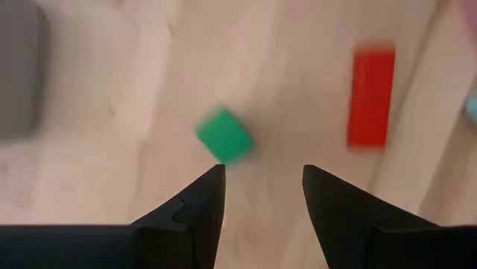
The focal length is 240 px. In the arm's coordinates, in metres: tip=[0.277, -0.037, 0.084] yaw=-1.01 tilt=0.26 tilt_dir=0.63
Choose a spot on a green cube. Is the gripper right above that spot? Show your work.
Green cube: pixel (224, 134)
Going straight down, the gripper lands at: (255, 150)
Gap right in the image ≈ -0.023 m
Gap up in the image ≈ 0.014 m
Image right, in the arm's axes = (cos(yaw), sin(yaw)) = (cos(-1.01), sin(-1.01)) = (0.532, -0.847)
Image up, in the arm's axes = (-sin(yaw), cos(yaw)) = (0.847, 0.532)
Move = gap right * image right + gap up * image up = -0.023 * (0.532, -0.847) + 0.014 * (0.847, 0.532) = (0.000, 0.027) m
Goal = tip + move = (0.277, -0.037) + (0.000, 0.027) = (0.277, -0.010) m
Distance to move = sqrt(0.000^2 + 0.027^2) = 0.027 m
Lined up (within 0.02 m)? 0.027 >= 0.02, so no
